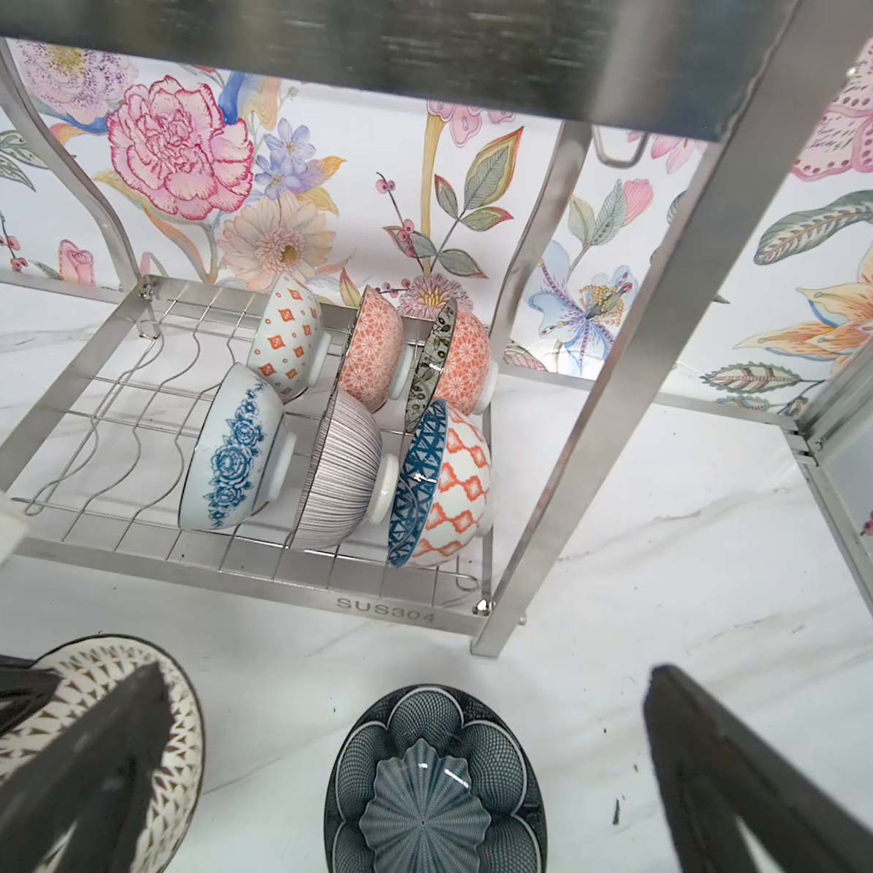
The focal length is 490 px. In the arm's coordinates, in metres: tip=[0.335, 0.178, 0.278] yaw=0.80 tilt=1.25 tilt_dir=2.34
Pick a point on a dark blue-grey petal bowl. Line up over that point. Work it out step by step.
Dark blue-grey petal bowl: at (433, 794)
Spot straight below the gripper: (363, 841)
Offset right in the image ≈ 0.041 m
Offset up in the image ≈ 0.021 m
Image right, in the arm's axes = (cos(yaw), sin(yaw)) = (cos(0.80), sin(0.80)) = (0.697, 0.717)
Image up, in the arm's axes = (-sin(yaw), cos(yaw)) = (-0.717, 0.697)
Move = offset right · image right + offset up · image up = 0.041 · (0.697, 0.717) + 0.021 · (-0.717, 0.697) = (0.014, 0.044) m
Target = tip + move = (0.335, 0.178) + (0.014, 0.044) = (0.349, 0.222) m
Length of the move = √(0.014² + 0.044²) = 0.046 m
Lined up to begin with (within 0.02 m)? 0.046 ≥ 0.02, so no
